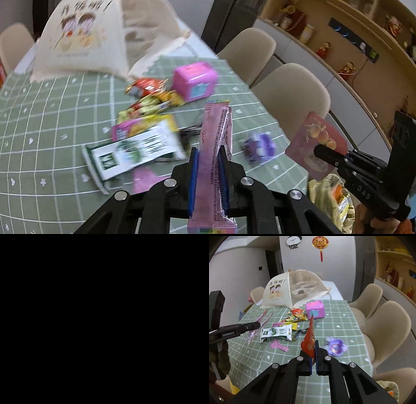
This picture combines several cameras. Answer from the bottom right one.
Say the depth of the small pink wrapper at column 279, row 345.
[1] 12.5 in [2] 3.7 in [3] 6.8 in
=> 1
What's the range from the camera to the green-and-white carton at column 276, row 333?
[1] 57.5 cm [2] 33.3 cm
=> 2
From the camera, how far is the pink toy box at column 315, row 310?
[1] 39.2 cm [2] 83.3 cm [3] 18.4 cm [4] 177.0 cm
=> 1
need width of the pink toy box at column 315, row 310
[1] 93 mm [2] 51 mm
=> 1
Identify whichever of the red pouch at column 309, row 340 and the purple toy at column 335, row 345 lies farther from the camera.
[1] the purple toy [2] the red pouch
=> 1
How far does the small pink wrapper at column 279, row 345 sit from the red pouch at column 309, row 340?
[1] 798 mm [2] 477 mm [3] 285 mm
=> 3
